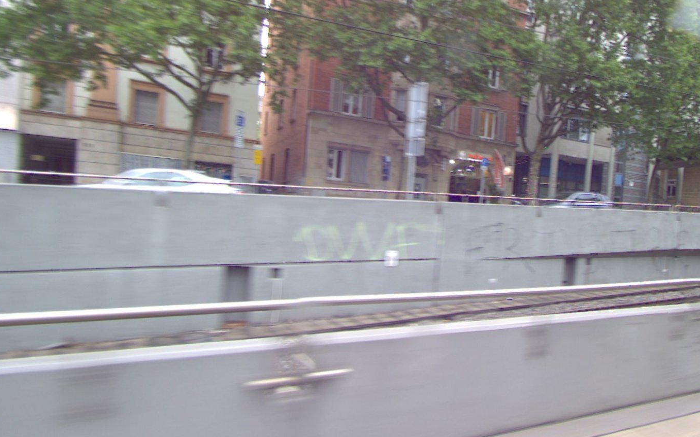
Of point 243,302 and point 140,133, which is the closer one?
point 243,302

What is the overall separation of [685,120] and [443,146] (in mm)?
15062

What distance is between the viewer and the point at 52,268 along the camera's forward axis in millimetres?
9594

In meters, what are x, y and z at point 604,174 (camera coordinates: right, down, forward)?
(20.19, -3.35, 39.09)

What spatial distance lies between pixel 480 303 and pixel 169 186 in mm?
8266

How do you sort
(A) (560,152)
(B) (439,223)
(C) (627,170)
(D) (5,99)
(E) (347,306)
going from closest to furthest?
(E) (347,306), (B) (439,223), (D) (5,99), (A) (560,152), (C) (627,170)

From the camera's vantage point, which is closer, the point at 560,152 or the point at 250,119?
the point at 250,119

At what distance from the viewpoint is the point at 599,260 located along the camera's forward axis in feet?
52.0

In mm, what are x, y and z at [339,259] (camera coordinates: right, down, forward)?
(-236, 922, 11923)

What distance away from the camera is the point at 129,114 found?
27087mm

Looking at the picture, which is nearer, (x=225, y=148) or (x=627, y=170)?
(x=225, y=148)

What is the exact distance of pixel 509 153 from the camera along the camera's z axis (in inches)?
1394

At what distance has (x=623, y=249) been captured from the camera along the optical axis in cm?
1618

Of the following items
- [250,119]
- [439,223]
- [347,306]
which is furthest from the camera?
[250,119]

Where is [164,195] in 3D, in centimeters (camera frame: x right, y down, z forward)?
(-361, -44, 1027)

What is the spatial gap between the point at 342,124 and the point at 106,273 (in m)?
22.3

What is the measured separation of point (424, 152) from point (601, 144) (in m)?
16.1

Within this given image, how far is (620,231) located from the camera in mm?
15957

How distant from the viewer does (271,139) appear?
38939mm

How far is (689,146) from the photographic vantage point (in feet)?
107

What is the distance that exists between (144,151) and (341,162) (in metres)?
10.8

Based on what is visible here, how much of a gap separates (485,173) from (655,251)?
18917mm

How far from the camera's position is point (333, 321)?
11.1 m
